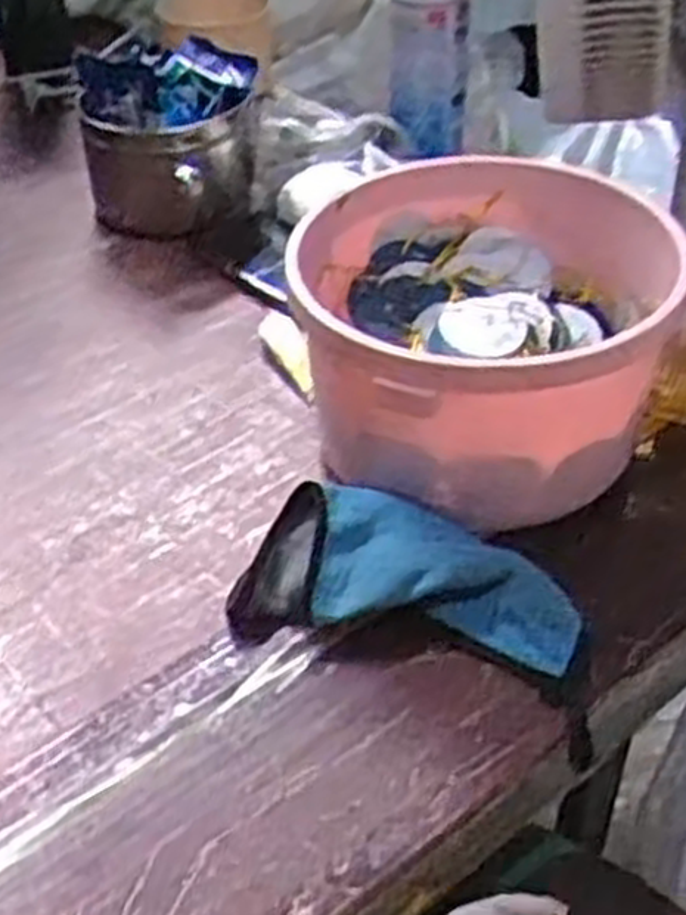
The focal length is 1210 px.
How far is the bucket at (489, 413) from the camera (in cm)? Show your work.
Opposite edges: (285, 277), (685, 277)
Real span ≈ 25.0 cm
Span in pixels = 685 - 285 = 400 px
Depth = focal length * real span / span in pixels = 1210 * 25.0 / 400 = 75.6 cm
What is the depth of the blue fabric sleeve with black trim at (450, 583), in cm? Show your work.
Opposite edges: (225, 605), (592, 741)
Real span ≈ 20.9 cm
Span in pixels = sqrt((592 - 225)^2 + (741 - 605)^2) = 391 px
Depth = focal length * real span / span in pixels = 1210 * 20.9 / 391 = 64.7 cm
